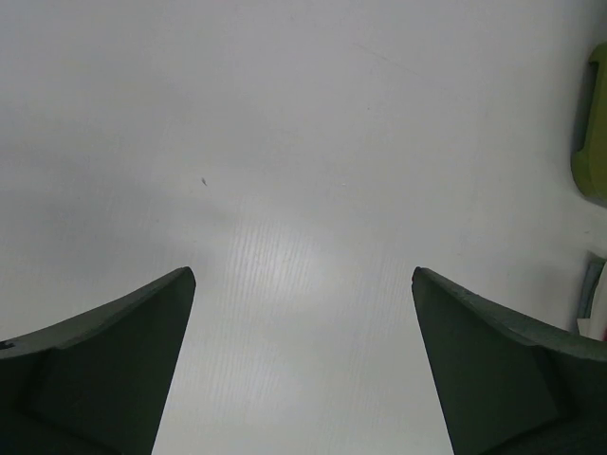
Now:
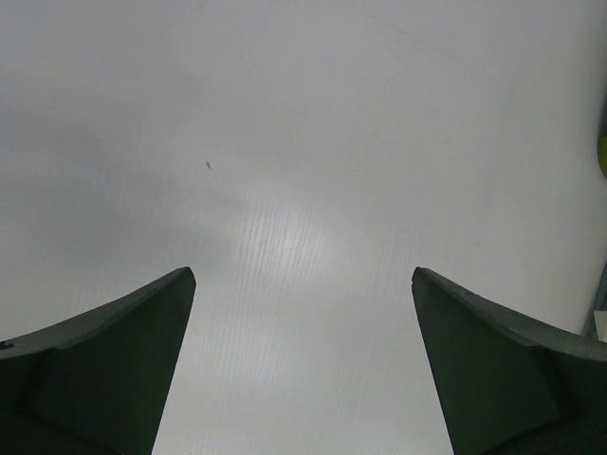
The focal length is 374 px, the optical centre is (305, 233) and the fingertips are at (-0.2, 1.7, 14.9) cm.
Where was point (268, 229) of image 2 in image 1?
[261, 242]
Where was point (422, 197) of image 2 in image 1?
[407, 212]
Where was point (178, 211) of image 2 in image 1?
[173, 226]
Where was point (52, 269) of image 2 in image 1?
[49, 283]
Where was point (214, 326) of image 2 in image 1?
[210, 336]
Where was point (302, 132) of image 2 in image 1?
[290, 150]
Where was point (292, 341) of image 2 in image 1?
[285, 352]
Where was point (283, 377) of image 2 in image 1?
[277, 388]
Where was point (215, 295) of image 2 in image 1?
[211, 305]
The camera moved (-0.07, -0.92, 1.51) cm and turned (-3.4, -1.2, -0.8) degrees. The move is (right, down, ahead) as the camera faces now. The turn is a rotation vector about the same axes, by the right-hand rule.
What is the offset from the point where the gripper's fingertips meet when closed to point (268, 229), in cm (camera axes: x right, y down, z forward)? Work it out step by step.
In image 1: (261, 242)
Lens distortion: small
With the camera's turn undone = (261, 242) rotated by (3.4, 1.2, 0.8) degrees = (269, 219)
Disparity in y = 219 - 229 = -10 px
Pixels from centre = 219 - 233 = -14 px
Depth = (focal length × move down - pixels from centre × move ahead) / disparity = (374 × (-0.92) - (-14) × 1.51) / (-10) = (-344.08 - (-21.14)) / (-10) = -322.94 / (-10) = 32.3 cm
Right of the camera = (x - centre x) × depth / focal length = (268 - 305) × 32.3 / 374 = -3.2 cm
Down from the camera = (y - centre y) × depth / focal length = (229 - 233) × 32.3 / 374 = -0.3 cm
From the fingertips = (right, down, depth) - fingertips = (-3.2, -0.3, 32.3) - (-0.2, 1.7, 14.9) = (-3.0, -2.0, 17.4) cm
Is that point where the fingertips would close? no
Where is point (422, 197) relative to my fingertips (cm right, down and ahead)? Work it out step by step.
In image 1: (407, 212)
Lens distortion: small
With the camera's turn undone = (407, 212) rotated by (3.4, 1.2, 0.8) degrees = (416, 191)
Disparity in x = 416 - 422 = -6 px, too small to triangulate
Depth ≈ 37.6 cm
Right of the camera = (x - centre x) × depth / focal length = (422 - 305) × 37.6 / 374 = 11.8 cm
Down from the camera = (y - centre y) × depth / focal length = (197 - 233) × 37.6 / 374 = -3.6 cm
From the fingertips = (right, down, depth) - fingertips = (11.8, -3.6, 37.6) - (-0.2, 1.7, 14.9) = (12.0, -5.3, 22.7) cm
Is that point where the fingertips would close? no
